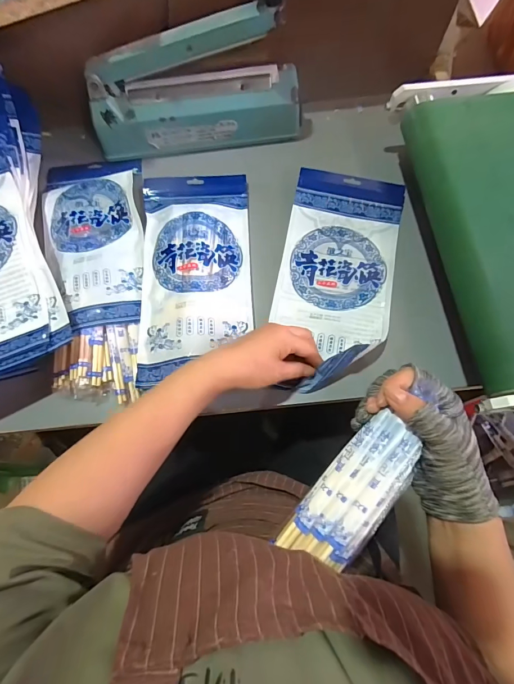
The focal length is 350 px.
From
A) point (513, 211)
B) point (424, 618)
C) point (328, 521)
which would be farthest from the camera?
point (513, 211)

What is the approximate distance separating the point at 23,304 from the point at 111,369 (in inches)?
5.03

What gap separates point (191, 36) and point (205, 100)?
7.3cm

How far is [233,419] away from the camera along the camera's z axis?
0.566 meters

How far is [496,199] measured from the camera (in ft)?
1.301

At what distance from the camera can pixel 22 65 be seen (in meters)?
0.468

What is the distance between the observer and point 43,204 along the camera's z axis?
0.520 meters

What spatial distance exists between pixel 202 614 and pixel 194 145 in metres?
0.579

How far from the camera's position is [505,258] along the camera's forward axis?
377 millimetres

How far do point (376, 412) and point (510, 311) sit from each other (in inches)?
7.46

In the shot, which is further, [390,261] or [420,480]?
[390,261]

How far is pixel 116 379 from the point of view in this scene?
1.378 ft

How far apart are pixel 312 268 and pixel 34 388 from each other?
1.286 feet

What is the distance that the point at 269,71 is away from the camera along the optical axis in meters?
0.487

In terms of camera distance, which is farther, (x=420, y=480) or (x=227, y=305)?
(x=227, y=305)

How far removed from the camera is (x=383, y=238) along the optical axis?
0.481 meters

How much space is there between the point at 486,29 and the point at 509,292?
630mm

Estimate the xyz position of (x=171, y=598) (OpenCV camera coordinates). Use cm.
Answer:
(-4.9, 14.9, 20.4)

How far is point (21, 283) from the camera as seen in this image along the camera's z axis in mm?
426

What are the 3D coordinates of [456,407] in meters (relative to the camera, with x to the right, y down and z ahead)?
(0.171, 0.056, 0.301)

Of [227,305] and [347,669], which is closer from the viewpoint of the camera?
[347,669]

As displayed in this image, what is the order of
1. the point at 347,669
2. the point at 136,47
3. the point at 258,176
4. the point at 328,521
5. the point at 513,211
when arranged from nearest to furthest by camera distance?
1. the point at 347,669
2. the point at 328,521
3. the point at 513,211
4. the point at 136,47
5. the point at 258,176

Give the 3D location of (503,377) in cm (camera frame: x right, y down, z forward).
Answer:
(24.4, 3.5, 34.9)
